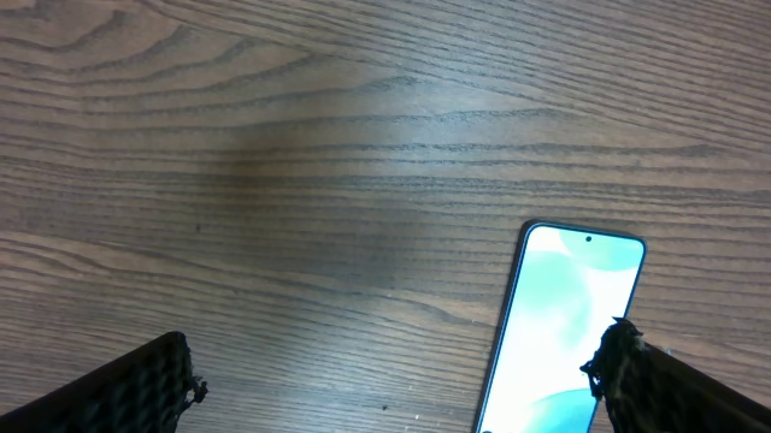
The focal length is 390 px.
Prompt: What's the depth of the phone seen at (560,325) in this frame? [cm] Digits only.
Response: 23.7

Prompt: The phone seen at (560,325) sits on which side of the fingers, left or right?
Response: right

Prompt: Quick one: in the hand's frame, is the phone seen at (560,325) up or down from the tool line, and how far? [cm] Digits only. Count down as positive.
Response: 9.1

